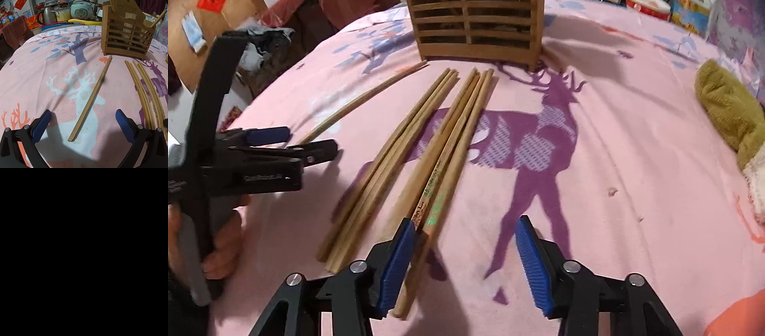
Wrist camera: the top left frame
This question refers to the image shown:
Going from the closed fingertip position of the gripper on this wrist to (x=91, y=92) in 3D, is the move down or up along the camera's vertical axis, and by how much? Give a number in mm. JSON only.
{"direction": "up", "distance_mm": 28}

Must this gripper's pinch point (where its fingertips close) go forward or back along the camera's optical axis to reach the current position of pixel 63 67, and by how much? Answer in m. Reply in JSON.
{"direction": "forward", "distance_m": 0.036}

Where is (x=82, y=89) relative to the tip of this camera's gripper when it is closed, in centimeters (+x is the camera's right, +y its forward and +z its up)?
(-0.2, 0.4, 3.3)

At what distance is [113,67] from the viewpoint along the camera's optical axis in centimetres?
16.8

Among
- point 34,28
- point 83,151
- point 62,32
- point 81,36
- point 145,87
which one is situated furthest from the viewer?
point 34,28

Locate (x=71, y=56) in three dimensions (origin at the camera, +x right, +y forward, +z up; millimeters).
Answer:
(-30, 189, 70)

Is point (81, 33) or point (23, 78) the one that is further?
point (81, 33)

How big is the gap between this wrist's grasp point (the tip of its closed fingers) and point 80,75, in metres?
0.06

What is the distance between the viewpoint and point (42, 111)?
0.11 metres

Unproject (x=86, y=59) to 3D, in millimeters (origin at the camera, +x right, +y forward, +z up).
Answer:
(6, 181, 59)

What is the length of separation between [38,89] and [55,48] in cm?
14.7

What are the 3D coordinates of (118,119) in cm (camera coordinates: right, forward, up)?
(4.8, 9.7, -5.0)

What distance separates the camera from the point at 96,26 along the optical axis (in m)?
0.37

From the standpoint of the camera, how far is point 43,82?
0.14 m

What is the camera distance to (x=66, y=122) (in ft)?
0.33

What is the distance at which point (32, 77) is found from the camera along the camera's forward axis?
0.497 feet

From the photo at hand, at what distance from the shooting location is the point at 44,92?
129mm

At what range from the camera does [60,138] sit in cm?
8.6

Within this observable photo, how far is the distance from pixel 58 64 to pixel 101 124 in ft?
0.49

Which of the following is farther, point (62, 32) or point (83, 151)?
point (62, 32)

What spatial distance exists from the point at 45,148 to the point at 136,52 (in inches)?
11.64

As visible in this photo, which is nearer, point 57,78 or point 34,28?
point 57,78

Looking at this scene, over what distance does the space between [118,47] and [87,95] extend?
15.7cm

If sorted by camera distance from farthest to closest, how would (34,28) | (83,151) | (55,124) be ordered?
(34,28), (55,124), (83,151)

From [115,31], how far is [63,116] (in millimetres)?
204

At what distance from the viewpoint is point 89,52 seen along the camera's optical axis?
0.20m

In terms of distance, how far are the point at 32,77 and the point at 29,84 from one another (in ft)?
0.06
